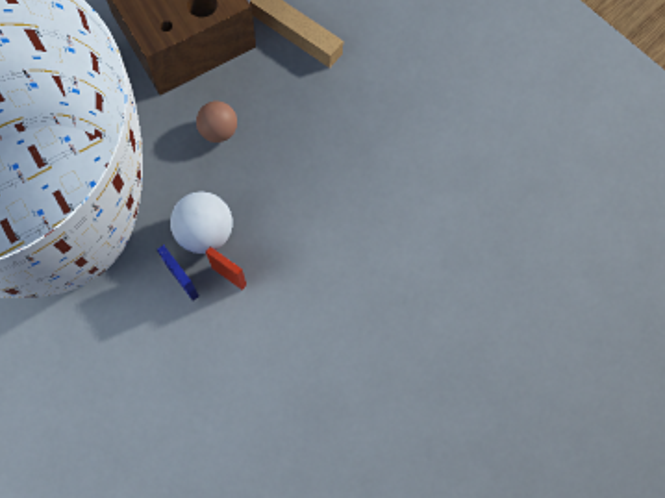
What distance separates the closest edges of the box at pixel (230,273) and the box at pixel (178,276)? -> 25 mm
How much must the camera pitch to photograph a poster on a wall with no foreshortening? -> 72°
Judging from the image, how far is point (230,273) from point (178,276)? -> 46 mm
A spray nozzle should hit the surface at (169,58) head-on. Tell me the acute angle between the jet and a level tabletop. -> 1°
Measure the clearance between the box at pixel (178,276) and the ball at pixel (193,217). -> 13 mm
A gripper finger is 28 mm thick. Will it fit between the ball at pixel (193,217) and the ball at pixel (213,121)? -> yes
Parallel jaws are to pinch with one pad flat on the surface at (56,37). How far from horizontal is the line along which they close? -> 8°
